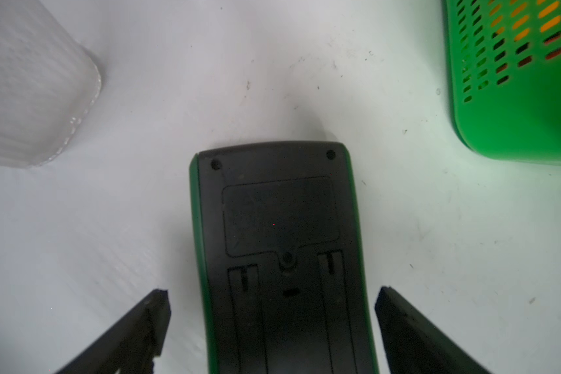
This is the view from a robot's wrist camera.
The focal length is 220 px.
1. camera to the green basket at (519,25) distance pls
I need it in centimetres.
12.6 cm
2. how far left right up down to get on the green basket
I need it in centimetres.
right by 14.0 cm, up by 10.1 cm
